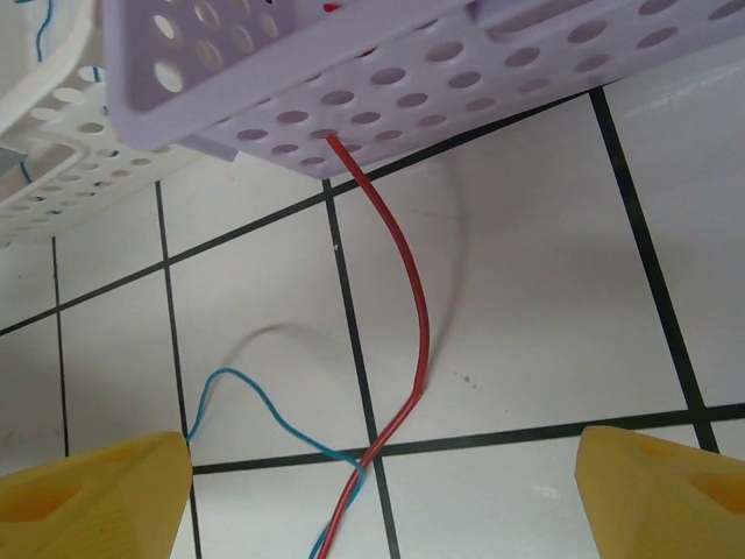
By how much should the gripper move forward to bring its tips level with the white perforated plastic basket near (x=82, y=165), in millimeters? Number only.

133

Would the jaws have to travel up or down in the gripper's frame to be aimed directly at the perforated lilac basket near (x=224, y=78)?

up

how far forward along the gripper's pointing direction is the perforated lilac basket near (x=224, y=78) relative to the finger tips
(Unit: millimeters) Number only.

40

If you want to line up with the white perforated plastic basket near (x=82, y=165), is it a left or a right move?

left

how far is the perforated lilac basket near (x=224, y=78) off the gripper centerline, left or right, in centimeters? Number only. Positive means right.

-3.4

